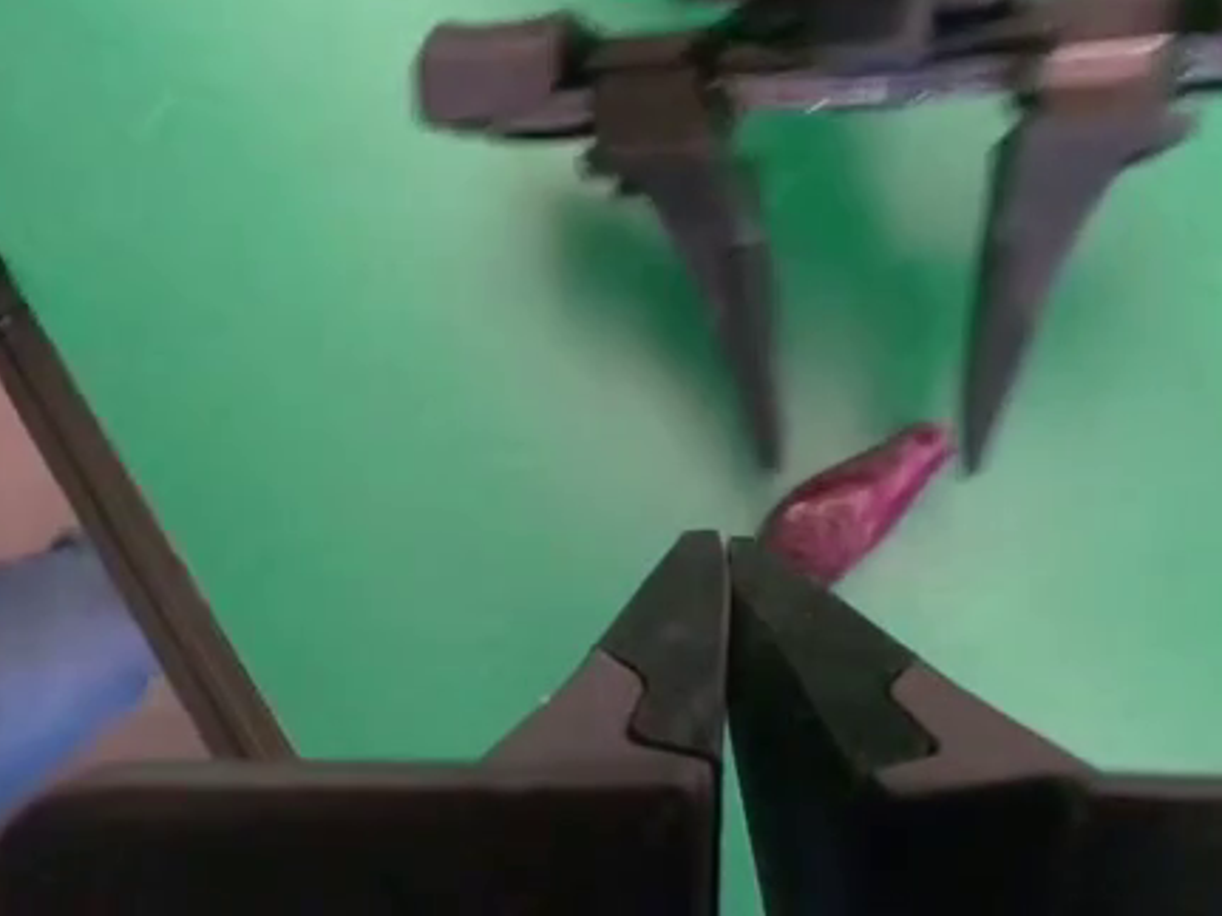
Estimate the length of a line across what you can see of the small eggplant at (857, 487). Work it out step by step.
Physical size ≈ 2.1 cm
Edge pixels: (835, 465), (895, 526)
Size in the image = √((895 - 835)² + (526 - 465)²) = 86 px
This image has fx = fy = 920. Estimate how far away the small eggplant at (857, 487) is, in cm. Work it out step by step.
Distance from the camera = focal length · physical size / size in the image = 920 · 2.1 / 86 = 22.5 cm
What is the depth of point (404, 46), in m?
0.281
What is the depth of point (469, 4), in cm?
28.2
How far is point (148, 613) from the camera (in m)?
0.257
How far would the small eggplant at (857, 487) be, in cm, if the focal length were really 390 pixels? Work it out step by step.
Distance from the camera = focal length · physical size / size in the image = 390 · 2.1 / 86 = 9.5 cm
